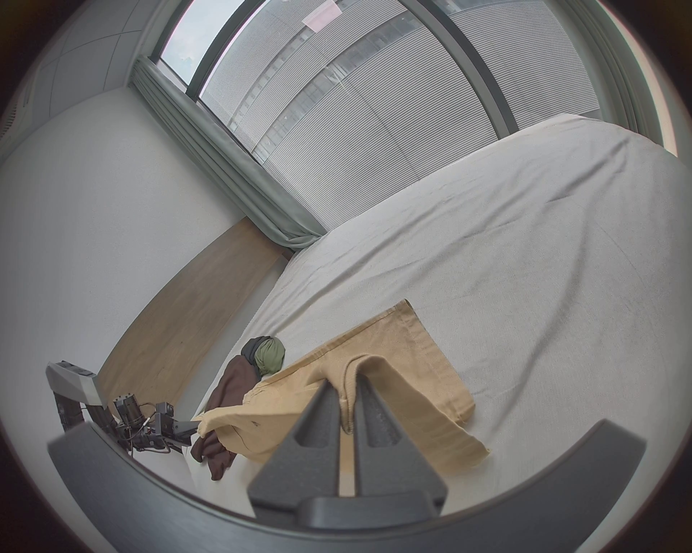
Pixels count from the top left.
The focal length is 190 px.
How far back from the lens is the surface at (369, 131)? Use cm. About 86.6 centimeters from the camera.
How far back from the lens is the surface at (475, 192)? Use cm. About 45.4 centimeters from the camera.
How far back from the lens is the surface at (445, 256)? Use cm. About 36.9 centimeters from the camera.
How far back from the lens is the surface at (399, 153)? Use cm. About 90.7 centimeters from the camera.
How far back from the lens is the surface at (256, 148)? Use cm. About 106.1 centimeters from the camera.
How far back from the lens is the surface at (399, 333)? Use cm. About 30.7 centimeters from the camera.
